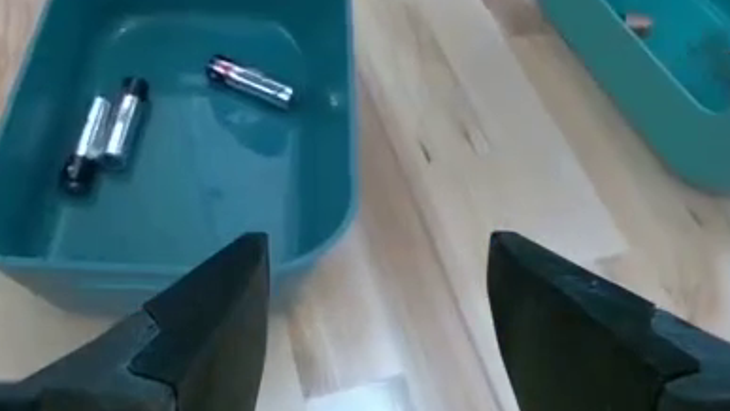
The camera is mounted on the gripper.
Query: In which direction, left or right, would the silver-and-black battery at pixel (76, 180) travel across the frame if it were taken away from the middle?
Result: Left.
Query: Want the silver-and-black battery at pixel (76, 180) closer to the image centre? Push it from which side, left or right?
Result: Left.
